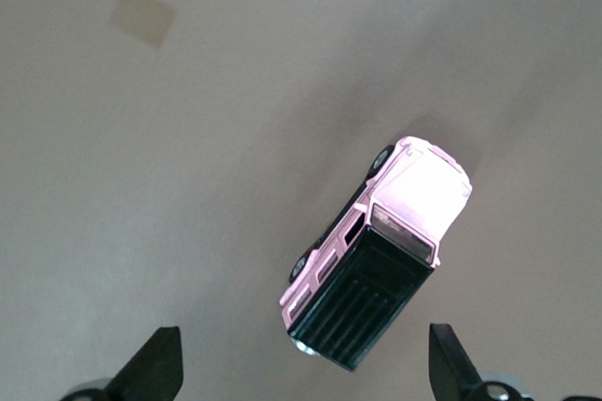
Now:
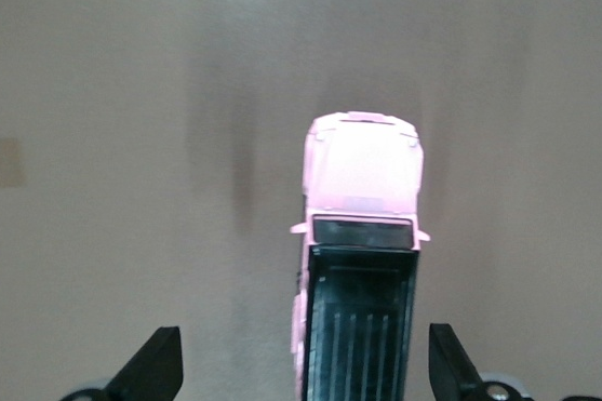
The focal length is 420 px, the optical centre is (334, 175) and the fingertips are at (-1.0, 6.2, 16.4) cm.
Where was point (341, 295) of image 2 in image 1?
[366, 270]
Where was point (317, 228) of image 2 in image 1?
[373, 214]
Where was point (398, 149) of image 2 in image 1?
[454, 192]
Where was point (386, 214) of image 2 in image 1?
[421, 231]
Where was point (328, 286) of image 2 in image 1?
[360, 259]
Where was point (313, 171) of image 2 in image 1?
[391, 172]
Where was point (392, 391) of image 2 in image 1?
[356, 352]
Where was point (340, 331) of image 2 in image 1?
[350, 292]
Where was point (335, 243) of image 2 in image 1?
[380, 231]
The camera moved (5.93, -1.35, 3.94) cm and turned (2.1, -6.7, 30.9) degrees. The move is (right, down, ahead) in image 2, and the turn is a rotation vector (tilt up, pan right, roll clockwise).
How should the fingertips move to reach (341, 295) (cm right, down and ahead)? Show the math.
Match in image 1: (366, 270)
Lens distortion: small
Corrected for the turn = (366, 270) rotated by (-2.1, 6.7, -30.9) degrees = (464, 244)
Shift in x = 464 - 341 = 123 px
Pixels from centre = 464 - 334 = 130 px
Depth = (focal length × move right - pixels from centre × move ahead) / shift = (420 × 5.93 - 130 × 3.94) / 123 = (2490.6 - 512.2) / 123 = 1978.4 / 123 = 16.1 cm
Right of the camera = (x - centre x) × depth / focal length = (341 - 334) × 16.1 / 420 = 0.3 cm
Down from the camera = (y - centre y) × depth / focal length = (295 - 175) × 16.1 / 420 = 4.6 cm
From the fingertips = (right, down, depth) - fingertips = (0.3, 4.6, 16.1) - (-1.0, 6.2, 16.4) = (1.3, -1.6, -0.3) cm
Between the fingers? maybe
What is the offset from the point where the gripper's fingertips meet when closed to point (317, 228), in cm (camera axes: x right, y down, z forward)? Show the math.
Match in image 1: (373, 214)
Lens distortion: small
Corrected for the turn = (373, 214) rotated by (-2.1, 6.7, -30.9) degrees = (440, 190)
Shift in x = 440 - 317 = 123 px
Pixels from centre = 440 - 334 = 106 px
Depth = (focal length × move right - pixels from centre × move ahead) / shift = (420 × 5.93 - 106 × 3.94) / 123 = (2490.6 - 417.64) / 123 = 2072.96 / 123 = 16.9 cm
Right of the camera = (x - centre x) × depth / focal length = (317 - 334) × 16.9 / 420 = -0.7 cm
Down from the camera = (y - centre y) × depth / focal length = (228 - 175) × 16.9 / 420 = 2.1 cm
From the fingertips = (right, down, depth) - fingertips = (-0.7, 2.1, 16.9) - (-1.0, 6.2, 16.4) = (0.3, -4.1, 0.5) cm
Between the fingers? no
